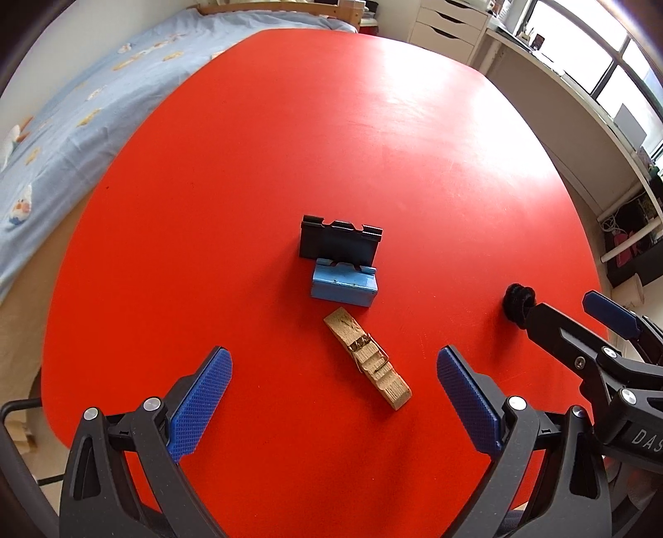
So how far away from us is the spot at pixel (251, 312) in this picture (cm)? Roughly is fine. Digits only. 12
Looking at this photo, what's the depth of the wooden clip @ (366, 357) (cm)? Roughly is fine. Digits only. 12
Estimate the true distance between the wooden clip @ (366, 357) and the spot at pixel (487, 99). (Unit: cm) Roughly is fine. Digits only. 45
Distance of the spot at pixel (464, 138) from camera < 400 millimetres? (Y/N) Y
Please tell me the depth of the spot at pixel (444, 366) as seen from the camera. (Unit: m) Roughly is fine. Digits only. 0.10
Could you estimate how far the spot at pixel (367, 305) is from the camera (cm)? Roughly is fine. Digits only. 13
